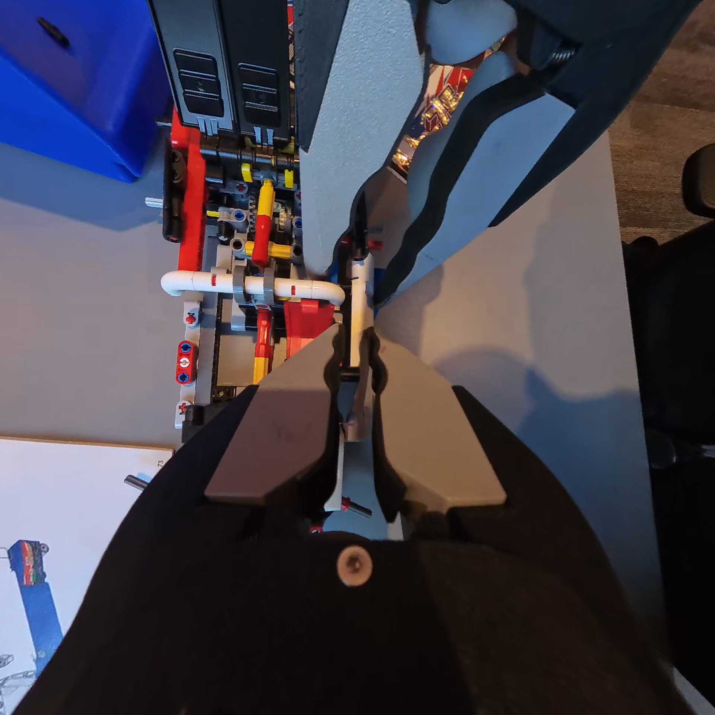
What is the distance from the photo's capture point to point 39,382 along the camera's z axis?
0.538 ft

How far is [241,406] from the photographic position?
0.087 metres

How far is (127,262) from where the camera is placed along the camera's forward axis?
177 millimetres

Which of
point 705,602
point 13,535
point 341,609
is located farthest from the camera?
point 705,602

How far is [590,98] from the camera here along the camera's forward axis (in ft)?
0.286

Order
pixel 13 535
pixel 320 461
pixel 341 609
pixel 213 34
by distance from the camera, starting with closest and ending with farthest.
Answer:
pixel 341 609, pixel 320 461, pixel 213 34, pixel 13 535

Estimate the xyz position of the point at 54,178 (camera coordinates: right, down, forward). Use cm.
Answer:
(-17.5, -10.3, 17.4)

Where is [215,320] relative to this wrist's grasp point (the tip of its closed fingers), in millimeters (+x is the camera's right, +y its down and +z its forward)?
(-81, -6, 20)

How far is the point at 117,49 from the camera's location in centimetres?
13.8

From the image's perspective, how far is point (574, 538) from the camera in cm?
5.7

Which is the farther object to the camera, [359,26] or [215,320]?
[215,320]

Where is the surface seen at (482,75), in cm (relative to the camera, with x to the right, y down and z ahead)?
(4.2, -9.5, 10.1)

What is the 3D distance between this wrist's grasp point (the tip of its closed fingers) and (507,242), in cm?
15.1

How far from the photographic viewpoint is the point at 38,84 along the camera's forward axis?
11.0 centimetres

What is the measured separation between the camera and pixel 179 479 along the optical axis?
6.8 centimetres

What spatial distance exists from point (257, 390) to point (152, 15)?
135 millimetres

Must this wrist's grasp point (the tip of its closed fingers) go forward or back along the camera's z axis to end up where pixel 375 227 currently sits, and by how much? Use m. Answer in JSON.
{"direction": "forward", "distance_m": 0.045}

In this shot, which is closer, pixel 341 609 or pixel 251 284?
pixel 341 609

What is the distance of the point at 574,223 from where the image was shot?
23.6 cm

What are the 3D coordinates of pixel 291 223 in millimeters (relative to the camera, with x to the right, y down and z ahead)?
(-35, -71, 160)

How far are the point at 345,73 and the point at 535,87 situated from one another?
0.056 m

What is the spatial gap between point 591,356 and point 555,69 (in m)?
0.205

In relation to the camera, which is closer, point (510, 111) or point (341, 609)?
point (341, 609)

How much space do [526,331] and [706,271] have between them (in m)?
0.134

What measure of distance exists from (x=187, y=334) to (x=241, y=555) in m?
0.143

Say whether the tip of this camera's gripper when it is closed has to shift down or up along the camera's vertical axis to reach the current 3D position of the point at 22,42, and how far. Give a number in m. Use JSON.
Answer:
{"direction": "up", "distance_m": 0.168}

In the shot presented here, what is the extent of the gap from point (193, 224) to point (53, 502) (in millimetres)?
164
